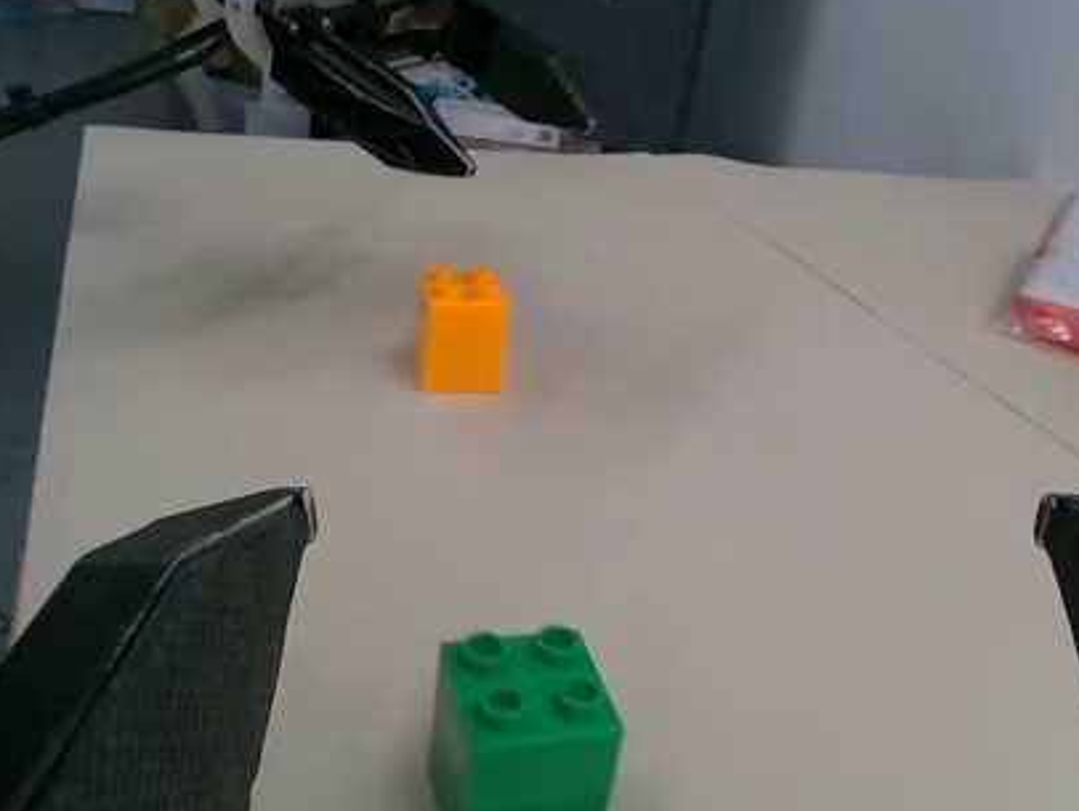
A caption banner slides in from one edge of the photo. From which edge, top or bottom, must it come to cover the orange cube seen at (x=466, y=328) before the green cube seen at (x=527, y=751)? top
If an editor dragged the two together until they overlapped, respecting occlusion by depth, which of the green cube seen at (x=527, y=751) or the orange cube seen at (x=466, y=328) would stay fully visible? the green cube
Suppose a cable pulls the orange cube seen at (x=466, y=328) and the green cube seen at (x=527, y=751) toward the lens at the same speed. Does the green cube seen at (x=527, y=751) arrive first? yes
